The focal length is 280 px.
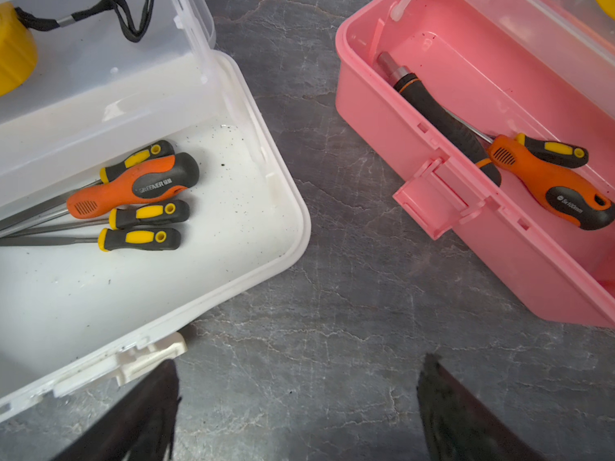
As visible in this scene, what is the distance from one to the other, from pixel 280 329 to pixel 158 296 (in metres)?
0.099

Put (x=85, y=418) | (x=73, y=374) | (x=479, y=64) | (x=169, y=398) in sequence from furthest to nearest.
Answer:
(x=479, y=64)
(x=85, y=418)
(x=73, y=374)
(x=169, y=398)

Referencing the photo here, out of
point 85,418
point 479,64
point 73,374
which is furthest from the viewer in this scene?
point 479,64

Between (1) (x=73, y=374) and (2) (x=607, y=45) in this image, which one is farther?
(2) (x=607, y=45)

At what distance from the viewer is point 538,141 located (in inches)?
10.01

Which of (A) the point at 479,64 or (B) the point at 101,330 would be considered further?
(A) the point at 479,64

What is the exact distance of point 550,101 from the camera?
24.8 centimetres

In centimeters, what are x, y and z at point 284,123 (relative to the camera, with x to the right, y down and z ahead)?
(-2.2, -9.6, 26.0)

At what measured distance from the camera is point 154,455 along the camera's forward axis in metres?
0.081

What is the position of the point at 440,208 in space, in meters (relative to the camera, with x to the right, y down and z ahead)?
(0.099, -0.016, 0.212)

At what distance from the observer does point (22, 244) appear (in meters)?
0.215

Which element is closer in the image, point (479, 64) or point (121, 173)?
point (121, 173)

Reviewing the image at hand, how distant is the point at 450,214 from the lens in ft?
0.682

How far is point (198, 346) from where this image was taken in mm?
210

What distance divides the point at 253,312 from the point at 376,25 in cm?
23.8

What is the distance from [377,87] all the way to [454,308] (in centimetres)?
17.0

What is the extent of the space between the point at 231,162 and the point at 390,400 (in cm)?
21.9

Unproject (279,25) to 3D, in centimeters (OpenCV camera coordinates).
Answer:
(-3.1, -20.6, 28.9)

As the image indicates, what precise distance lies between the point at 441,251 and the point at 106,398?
0.922 feet

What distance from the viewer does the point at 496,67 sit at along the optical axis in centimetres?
27.0

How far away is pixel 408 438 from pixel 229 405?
0.429ft

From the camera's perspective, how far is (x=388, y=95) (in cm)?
18.8

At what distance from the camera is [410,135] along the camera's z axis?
0.196 metres
